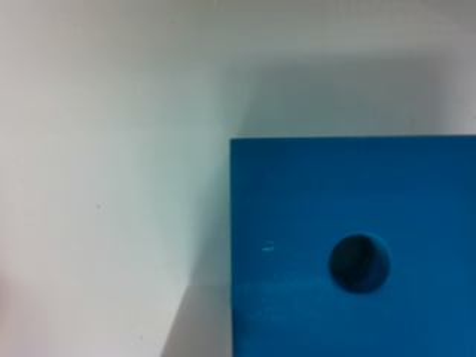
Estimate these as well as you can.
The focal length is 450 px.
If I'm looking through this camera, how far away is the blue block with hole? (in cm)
It's roughly 13.6 cm from the lens.
